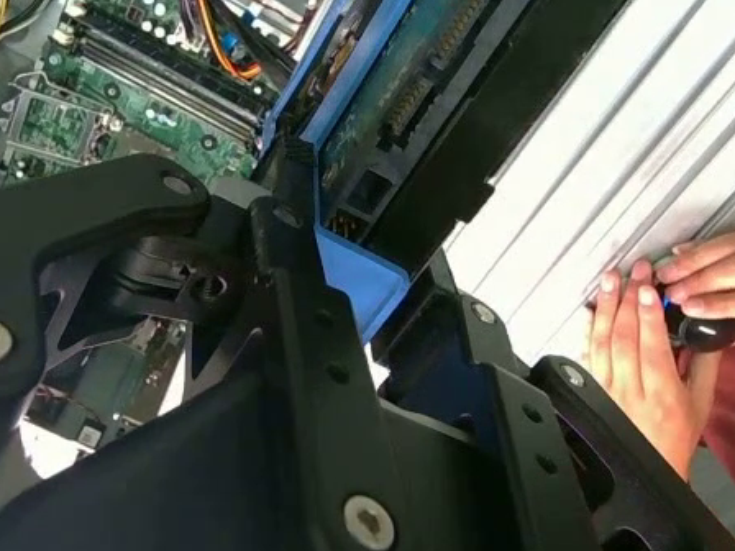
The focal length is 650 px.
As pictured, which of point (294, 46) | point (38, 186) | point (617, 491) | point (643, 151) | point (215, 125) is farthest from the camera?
point (643, 151)

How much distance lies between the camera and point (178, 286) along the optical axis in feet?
0.357

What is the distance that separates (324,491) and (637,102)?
46.2cm

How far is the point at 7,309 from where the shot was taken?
0.070 metres

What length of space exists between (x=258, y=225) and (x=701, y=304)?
0.454 metres

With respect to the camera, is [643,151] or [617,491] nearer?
[617,491]

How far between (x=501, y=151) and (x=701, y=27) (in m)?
0.396

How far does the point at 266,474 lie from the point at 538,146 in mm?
440

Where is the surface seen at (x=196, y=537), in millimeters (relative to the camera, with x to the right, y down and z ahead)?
(-17, 26, 65)

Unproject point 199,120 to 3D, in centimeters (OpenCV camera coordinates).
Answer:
(-11.8, -10.9, 44.4)

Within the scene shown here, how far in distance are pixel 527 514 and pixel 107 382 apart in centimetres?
42.1

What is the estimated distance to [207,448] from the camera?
74mm

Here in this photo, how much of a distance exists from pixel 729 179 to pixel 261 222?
0.477 metres

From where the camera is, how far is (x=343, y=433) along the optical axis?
0.249 ft

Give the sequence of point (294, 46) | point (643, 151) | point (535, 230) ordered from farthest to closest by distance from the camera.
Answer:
1. point (535, 230)
2. point (643, 151)
3. point (294, 46)

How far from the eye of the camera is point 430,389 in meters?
0.123

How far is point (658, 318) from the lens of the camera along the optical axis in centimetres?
50.3

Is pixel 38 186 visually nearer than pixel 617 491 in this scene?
Yes

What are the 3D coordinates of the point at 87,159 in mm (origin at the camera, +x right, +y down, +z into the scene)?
(-204, -84, 454)

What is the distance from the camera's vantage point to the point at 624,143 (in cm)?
47.8

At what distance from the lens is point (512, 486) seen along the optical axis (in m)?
0.085

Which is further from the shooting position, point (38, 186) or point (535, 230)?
point (535, 230)

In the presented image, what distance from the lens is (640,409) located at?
53.4 centimetres
